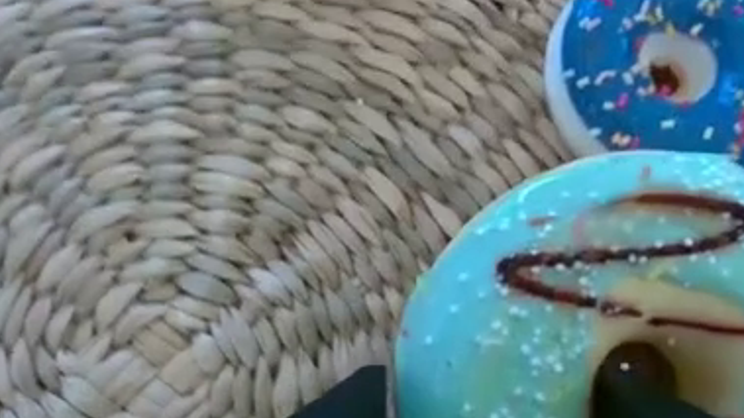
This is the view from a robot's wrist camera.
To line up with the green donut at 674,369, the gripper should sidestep right.
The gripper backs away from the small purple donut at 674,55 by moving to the left.
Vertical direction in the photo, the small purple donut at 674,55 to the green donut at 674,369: down.
